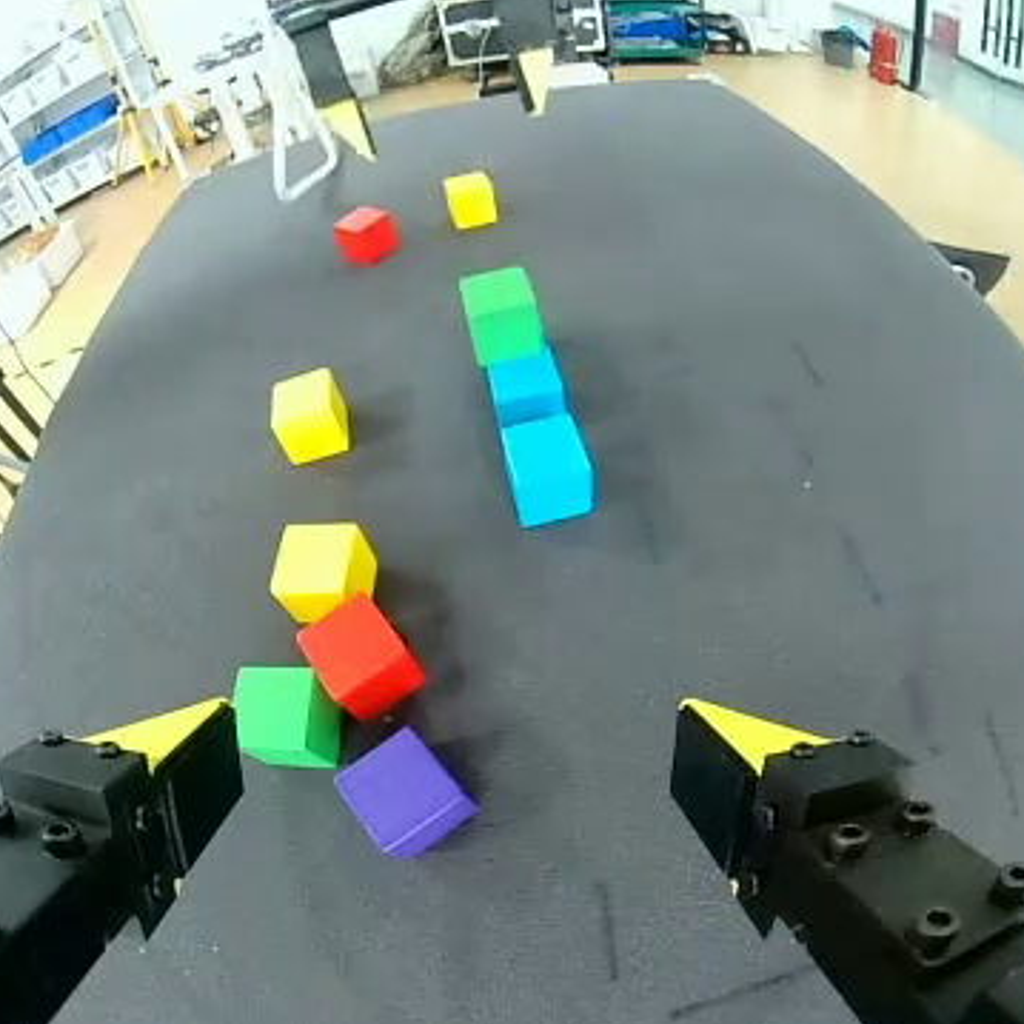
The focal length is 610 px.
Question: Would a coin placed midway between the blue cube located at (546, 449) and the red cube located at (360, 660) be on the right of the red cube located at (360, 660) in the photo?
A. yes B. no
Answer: A

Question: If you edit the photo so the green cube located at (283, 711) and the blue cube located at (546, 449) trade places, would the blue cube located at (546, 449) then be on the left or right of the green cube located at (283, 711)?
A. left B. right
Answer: A

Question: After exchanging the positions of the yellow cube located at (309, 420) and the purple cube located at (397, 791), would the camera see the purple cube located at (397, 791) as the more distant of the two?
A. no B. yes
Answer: B

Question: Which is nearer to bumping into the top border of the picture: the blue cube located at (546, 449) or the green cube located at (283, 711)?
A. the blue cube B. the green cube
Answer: A

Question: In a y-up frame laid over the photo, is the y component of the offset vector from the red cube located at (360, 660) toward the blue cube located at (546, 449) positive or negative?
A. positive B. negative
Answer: A

